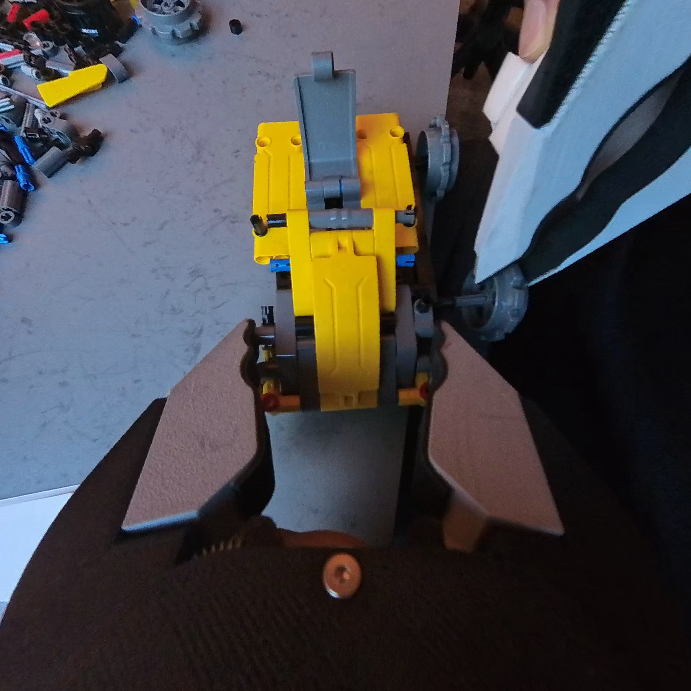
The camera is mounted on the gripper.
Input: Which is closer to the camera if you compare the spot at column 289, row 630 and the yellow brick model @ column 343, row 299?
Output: The spot at column 289, row 630.
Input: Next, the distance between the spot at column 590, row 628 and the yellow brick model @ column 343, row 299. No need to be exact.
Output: Around 10 centimetres.
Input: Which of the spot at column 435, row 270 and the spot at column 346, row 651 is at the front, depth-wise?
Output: That would be the spot at column 346, row 651.
